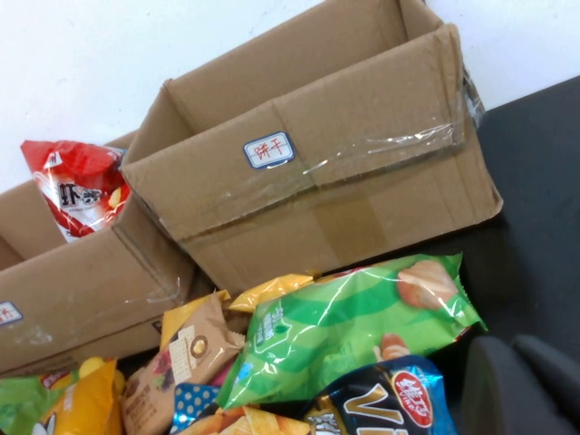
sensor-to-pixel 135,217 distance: 0.493 meters
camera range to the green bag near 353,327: 0.383 meters
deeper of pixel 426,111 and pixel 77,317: Pixel 77,317
